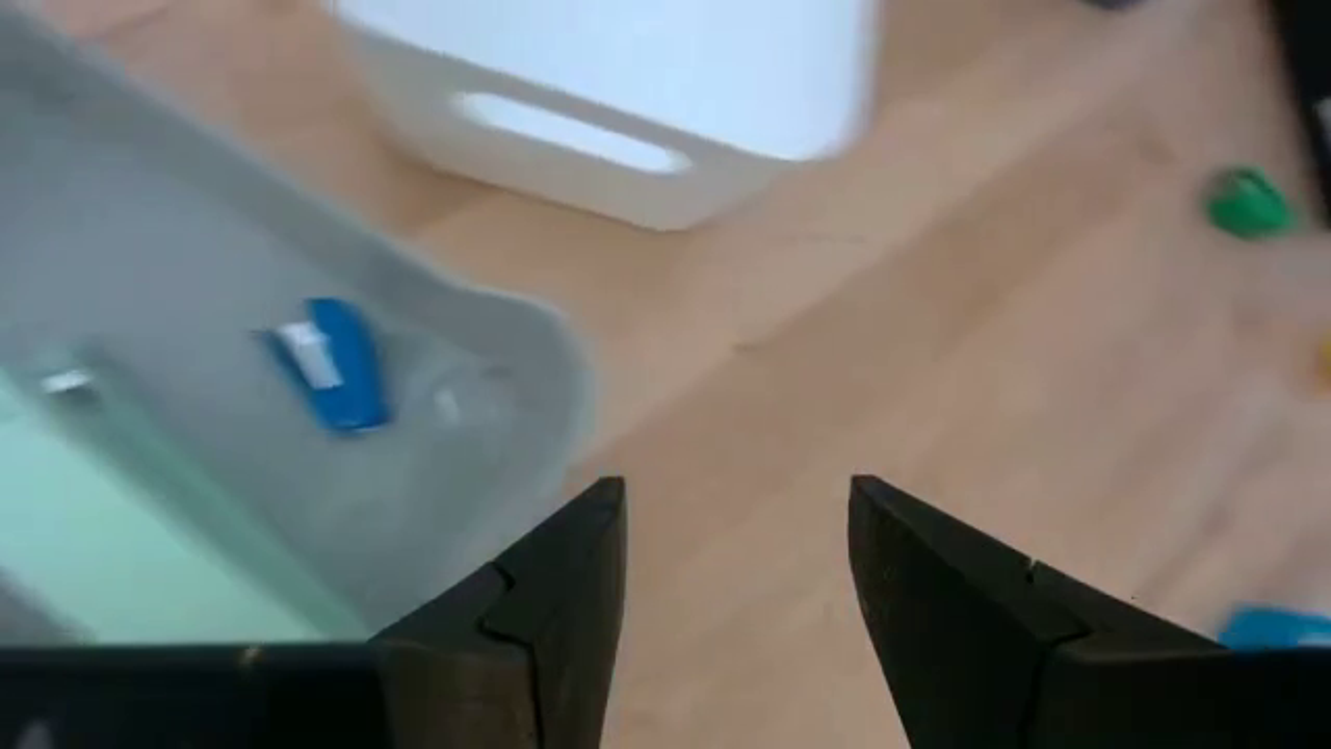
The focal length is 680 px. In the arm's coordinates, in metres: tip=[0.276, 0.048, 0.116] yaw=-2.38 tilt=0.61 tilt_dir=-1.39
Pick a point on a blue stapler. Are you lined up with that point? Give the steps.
Blue stapler: at (333, 375)
Going straight down, the gripper lands at: (569, 492)
Offset right in the image ≈ -0.071 m
Offset up in the image ≈ 0.032 m
Image right, in the arm's axes = (cos(yaw), sin(yaw)) = (cos(-2.38), sin(-2.38)) = (-0.724, -0.690)
Image up, in the arm's axes = (-sin(yaw), cos(yaw)) = (0.690, -0.724)
Move = offset right · image right + offset up · image up = -0.071 · (-0.724, -0.690) + 0.032 · (0.690, -0.724) = (0.073, 0.026) m
Target = tip + move = (0.276, 0.048) + (0.073, 0.026) = (0.349, 0.074) m
Distance to move = √(0.073² + 0.026²) = 0.077 m
Lined up (within 0.02 m)? 0.077 ≥ 0.02, so no
